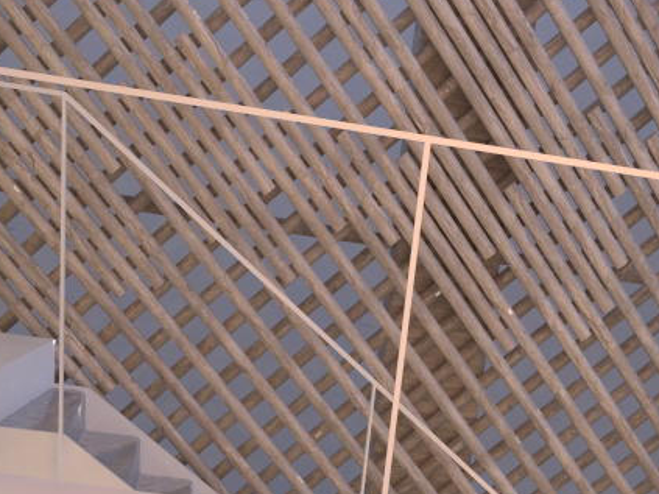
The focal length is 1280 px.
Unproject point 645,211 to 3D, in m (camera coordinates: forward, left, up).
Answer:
(3.19, -0.72, 0.08)

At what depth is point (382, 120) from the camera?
4.68 m

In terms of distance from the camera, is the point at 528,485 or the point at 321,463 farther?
the point at 528,485

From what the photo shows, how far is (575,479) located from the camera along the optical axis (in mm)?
3214

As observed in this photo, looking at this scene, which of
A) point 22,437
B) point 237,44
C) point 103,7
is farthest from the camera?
point 237,44

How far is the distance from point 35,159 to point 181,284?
1.23 ft

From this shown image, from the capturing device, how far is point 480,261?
323cm

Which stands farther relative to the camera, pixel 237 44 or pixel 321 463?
pixel 237 44

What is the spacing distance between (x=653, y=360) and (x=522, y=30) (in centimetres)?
76

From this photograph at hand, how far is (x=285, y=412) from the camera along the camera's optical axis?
3153mm

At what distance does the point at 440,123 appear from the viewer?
3.15 metres

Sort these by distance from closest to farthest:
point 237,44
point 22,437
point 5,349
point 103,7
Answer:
point 22,437, point 5,349, point 103,7, point 237,44

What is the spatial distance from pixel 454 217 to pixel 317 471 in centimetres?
66

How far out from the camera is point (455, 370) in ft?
10.4

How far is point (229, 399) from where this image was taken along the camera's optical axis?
314 cm

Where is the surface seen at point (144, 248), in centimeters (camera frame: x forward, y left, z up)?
(317, 41, -1)

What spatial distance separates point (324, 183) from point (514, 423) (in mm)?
1840

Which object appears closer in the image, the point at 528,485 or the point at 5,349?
the point at 5,349

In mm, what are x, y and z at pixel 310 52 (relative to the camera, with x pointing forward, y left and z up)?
(3111, 32, 370)

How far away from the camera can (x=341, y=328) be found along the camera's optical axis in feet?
10.4

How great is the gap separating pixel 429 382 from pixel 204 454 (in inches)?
69.8

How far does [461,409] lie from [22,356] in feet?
3.48

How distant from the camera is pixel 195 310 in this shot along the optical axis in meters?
3.13
